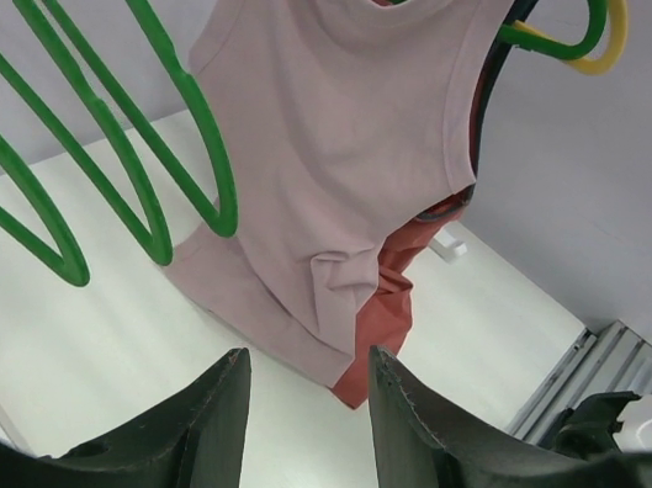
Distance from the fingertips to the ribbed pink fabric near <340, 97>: 14.6 in.
